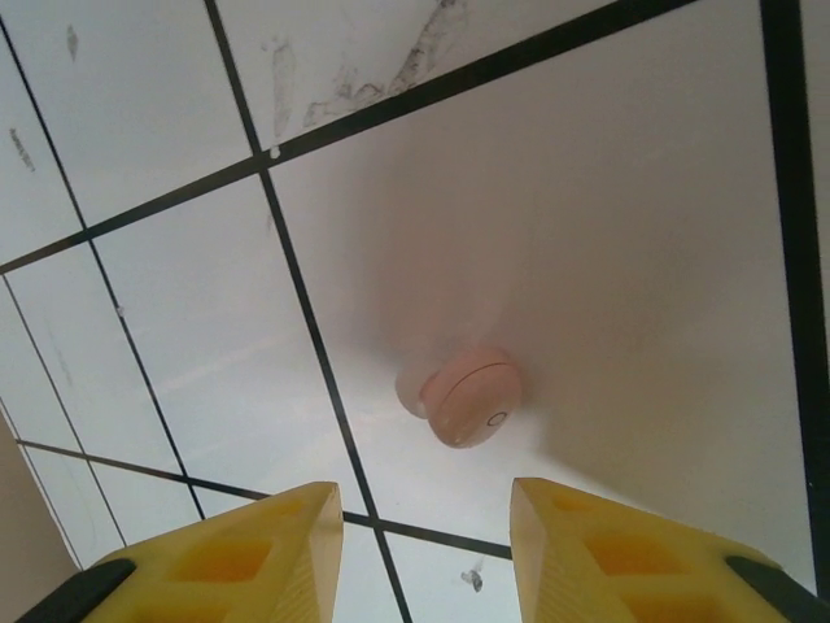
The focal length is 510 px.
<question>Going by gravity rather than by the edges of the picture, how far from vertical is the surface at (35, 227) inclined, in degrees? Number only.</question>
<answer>90</answer>
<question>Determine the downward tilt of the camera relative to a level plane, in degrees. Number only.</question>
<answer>50</answer>
